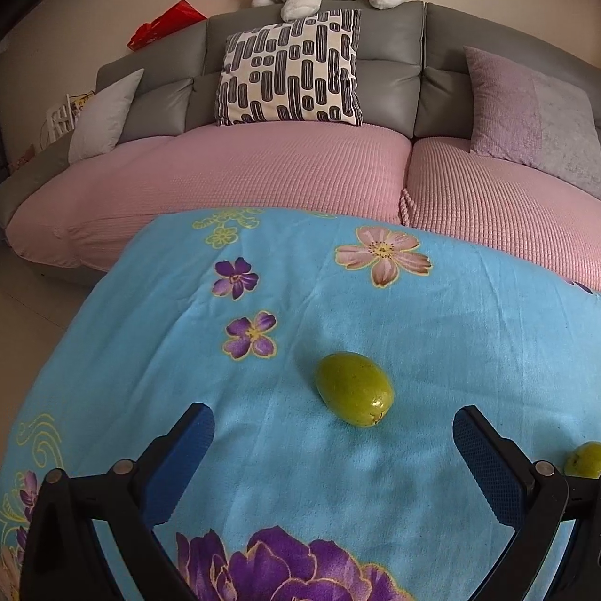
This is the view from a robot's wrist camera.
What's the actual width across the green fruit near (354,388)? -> about 2 inches
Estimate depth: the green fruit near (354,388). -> about 6 inches
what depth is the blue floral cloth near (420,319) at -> about 9 inches
